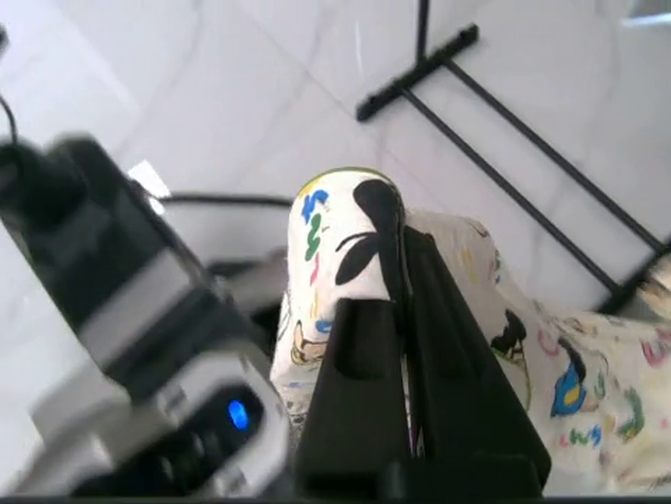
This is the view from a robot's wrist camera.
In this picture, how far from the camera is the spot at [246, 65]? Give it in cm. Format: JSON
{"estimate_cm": 123}

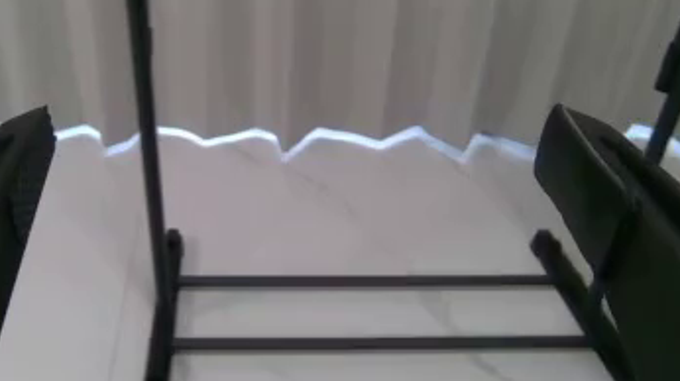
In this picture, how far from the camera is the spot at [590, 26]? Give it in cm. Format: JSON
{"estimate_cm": 150}

